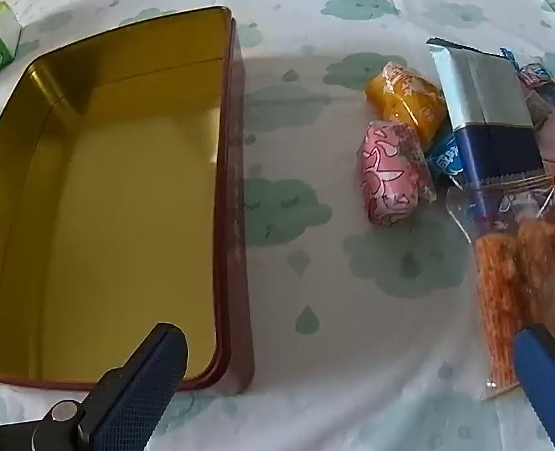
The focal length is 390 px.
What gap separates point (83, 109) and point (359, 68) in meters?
0.220

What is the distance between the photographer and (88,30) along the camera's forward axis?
0.351 metres

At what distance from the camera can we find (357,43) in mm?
276

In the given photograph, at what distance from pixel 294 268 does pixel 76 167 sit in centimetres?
17.5

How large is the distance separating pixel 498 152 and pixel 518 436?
0.141m

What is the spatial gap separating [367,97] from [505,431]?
21.5 cm

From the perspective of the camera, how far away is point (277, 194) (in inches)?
8.61

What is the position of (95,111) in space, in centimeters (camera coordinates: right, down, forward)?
(-14.8, -8.6, 27.7)

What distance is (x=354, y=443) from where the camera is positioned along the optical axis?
15.3 cm

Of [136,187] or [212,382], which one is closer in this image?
[212,382]

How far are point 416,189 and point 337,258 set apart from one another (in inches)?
2.07

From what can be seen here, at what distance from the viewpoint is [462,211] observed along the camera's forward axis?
0.495 feet

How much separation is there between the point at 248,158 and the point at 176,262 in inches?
2.96

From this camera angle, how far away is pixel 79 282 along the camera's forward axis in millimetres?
209

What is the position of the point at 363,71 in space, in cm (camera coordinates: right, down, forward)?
(5.9, -11.0, 26.0)

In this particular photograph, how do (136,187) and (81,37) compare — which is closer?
(136,187)

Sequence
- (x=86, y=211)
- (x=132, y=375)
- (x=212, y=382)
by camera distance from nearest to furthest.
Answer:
(x=132, y=375), (x=212, y=382), (x=86, y=211)

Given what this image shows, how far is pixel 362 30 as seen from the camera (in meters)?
0.285

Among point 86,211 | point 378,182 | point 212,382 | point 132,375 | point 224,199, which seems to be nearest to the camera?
point 132,375

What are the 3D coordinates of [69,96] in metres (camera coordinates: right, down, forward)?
(-0.181, -0.105, 0.287)

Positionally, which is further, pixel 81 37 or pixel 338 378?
pixel 81 37

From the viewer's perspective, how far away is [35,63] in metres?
0.248

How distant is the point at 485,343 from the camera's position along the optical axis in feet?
0.534
